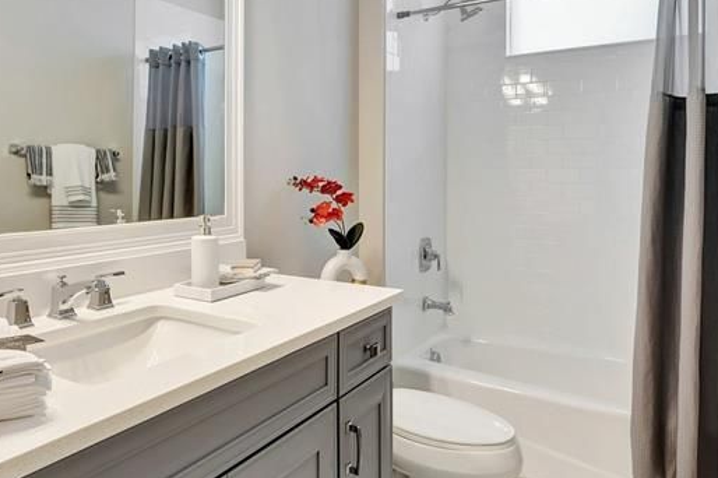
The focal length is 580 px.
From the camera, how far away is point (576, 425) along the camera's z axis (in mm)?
2376

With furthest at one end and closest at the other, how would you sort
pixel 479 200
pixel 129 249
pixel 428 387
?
pixel 479 200 → pixel 428 387 → pixel 129 249

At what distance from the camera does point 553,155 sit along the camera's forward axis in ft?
9.67

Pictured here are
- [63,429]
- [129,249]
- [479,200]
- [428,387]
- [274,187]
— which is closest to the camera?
[63,429]

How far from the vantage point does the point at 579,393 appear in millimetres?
2892

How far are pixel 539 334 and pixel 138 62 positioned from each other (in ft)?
7.70

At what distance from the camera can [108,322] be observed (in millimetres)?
1157

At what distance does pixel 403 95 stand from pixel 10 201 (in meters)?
1.87

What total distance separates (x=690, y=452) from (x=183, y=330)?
1715 mm

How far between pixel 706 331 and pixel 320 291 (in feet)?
4.48

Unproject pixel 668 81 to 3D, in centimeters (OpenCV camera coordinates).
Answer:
(103, -55, 217)

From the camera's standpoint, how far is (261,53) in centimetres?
181

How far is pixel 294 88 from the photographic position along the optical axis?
1986 millimetres

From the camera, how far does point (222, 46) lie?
163cm

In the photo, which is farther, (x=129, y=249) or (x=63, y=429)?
(x=129, y=249)

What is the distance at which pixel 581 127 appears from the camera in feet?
9.47

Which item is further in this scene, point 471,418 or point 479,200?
point 479,200

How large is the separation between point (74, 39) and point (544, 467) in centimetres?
224

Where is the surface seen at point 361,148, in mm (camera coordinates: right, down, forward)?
(-15, -385, 2428)

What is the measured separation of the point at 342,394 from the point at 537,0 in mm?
2373

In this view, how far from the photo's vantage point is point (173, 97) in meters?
1.48

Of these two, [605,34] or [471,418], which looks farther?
[605,34]

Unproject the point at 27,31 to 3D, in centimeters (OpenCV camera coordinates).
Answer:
(-71, -44, 110)
